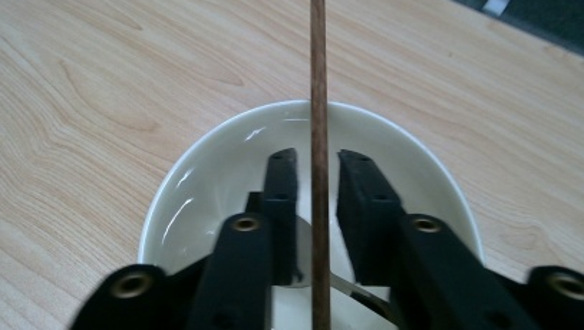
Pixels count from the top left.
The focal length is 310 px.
Q1. Which of the white bowl at pixel (205, 172) and the surface at (375, 101) is at the front, depth-wise? Answer in JSON.
A1. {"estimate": "white bowl at pixel (205, 172)"}

Q2. Along the viewing direction, how far away is the surface at (58, 137) in cm? Answer in JSON.
A2. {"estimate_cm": 20.1}

Q3. How far does the camera sit from the surface at (96, 254) in cm? Answer in JSON.
A3. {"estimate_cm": 17.1}

Q4. Work out how far the surface at (487, 197) is from the camera's viewpoint. [cm] Answer in JSON.
A4. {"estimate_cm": 19.3}

Q5. Judge whether the surface at (145, 23) lies more than 10 cm away from the camera. Answer in JSON.
A5. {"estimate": true}

